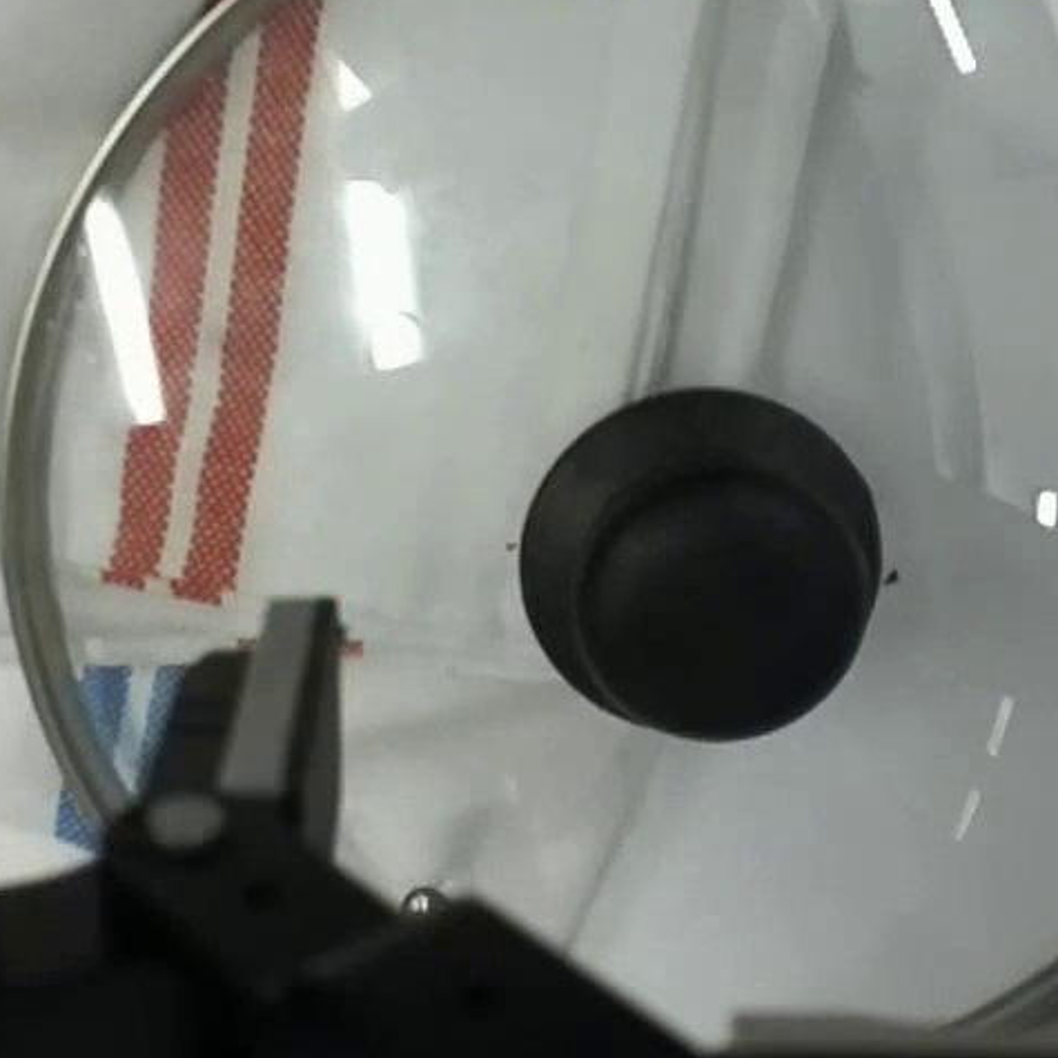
Input: Cropping slivers off the image's upper edge, which object is lost sooner, the lid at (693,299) or the black knob?
Output: the lid
Input: Ranking the objects by how close they appear to the image's bottom edge, closest first, does the black knob rank above the lid?
Output: yes
